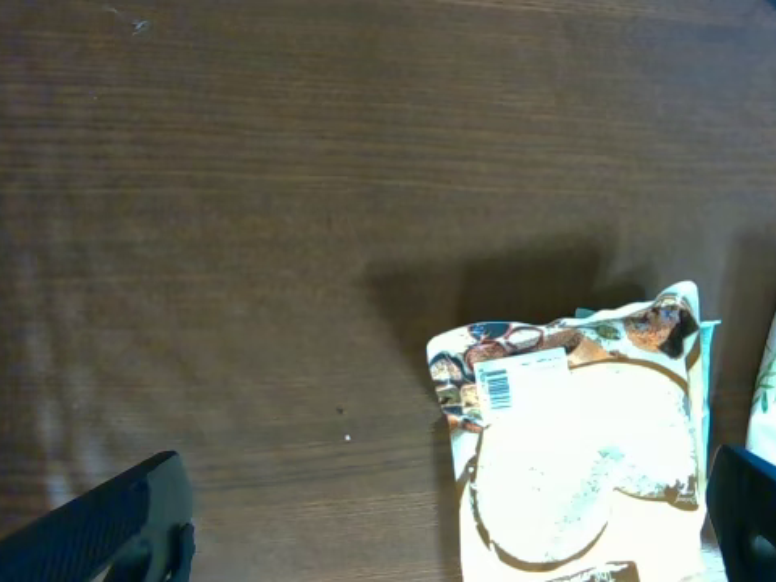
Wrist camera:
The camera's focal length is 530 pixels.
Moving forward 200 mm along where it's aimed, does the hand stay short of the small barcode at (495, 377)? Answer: no
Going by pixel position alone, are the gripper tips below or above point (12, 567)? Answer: above
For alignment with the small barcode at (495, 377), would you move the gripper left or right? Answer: right
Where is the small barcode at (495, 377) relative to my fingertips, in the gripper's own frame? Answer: right: 24 mm, down: 89 mm, forward: 159 mm
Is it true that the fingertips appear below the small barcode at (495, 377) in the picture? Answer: yes
